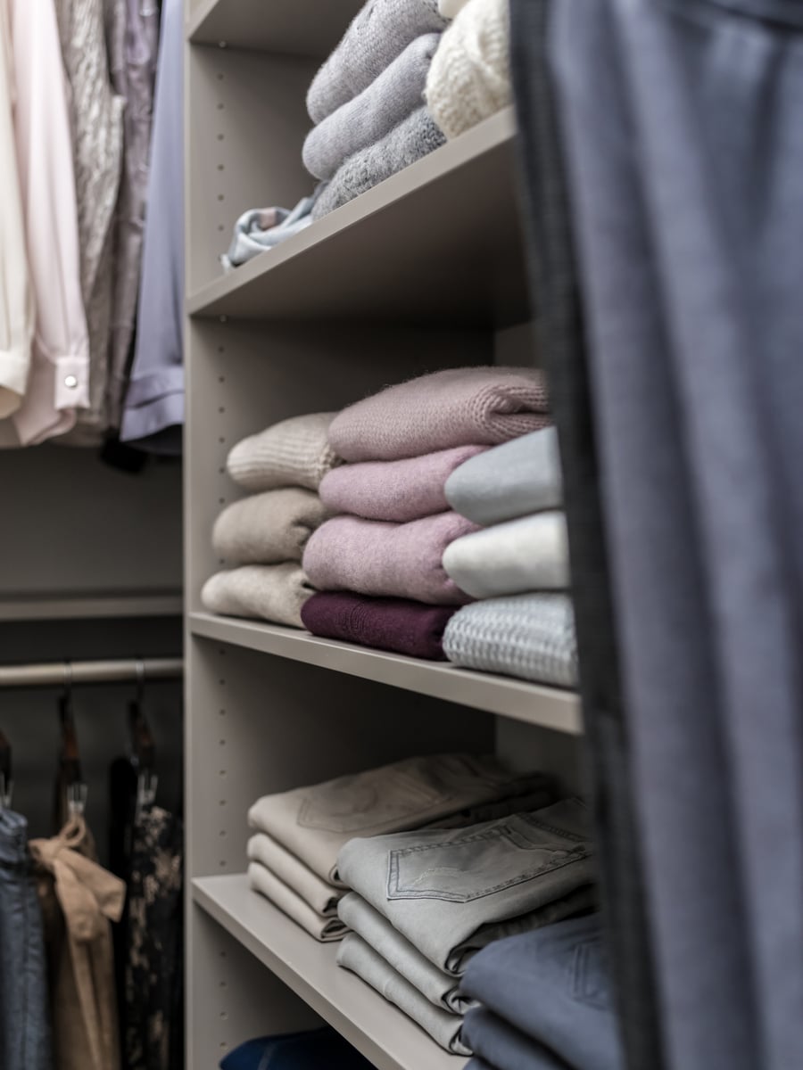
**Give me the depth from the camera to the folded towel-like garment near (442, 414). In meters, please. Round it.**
Depth: 2.39 m.

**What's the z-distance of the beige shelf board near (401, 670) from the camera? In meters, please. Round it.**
Close to 2.32 m.

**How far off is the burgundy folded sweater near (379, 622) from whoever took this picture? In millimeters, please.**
It's 2433 mm away.

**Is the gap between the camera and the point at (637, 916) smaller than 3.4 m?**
yes

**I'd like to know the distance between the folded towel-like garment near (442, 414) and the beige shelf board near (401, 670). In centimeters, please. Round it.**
My estimate is 36 cm.

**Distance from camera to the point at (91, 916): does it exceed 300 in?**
no

